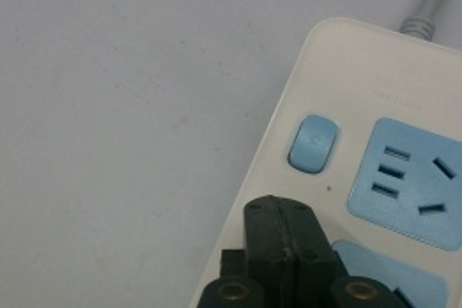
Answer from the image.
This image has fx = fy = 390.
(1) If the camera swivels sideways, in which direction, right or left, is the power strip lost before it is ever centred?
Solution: Left.
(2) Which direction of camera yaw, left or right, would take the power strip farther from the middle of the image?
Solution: Left.
